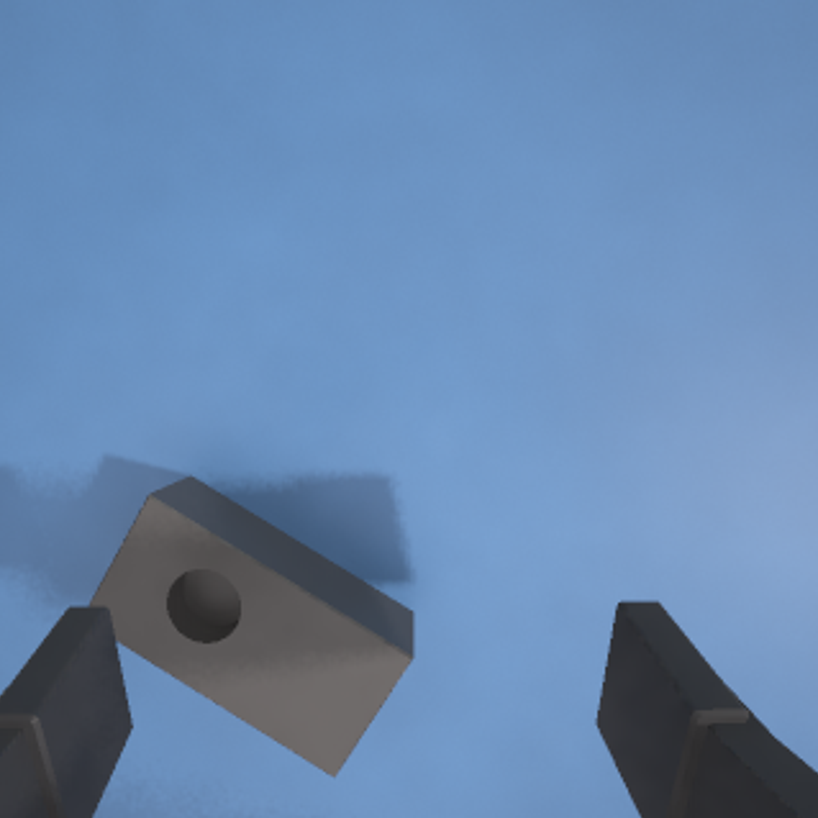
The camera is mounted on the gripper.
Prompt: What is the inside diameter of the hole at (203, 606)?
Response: 1.5 cm

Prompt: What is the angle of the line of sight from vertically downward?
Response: 3 degrees

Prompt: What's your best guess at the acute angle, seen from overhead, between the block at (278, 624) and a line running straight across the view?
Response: 31 degrees

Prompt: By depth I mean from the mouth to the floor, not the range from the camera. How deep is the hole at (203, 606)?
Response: 0.8 cm

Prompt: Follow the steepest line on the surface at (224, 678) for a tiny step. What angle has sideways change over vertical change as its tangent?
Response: 90 degrees

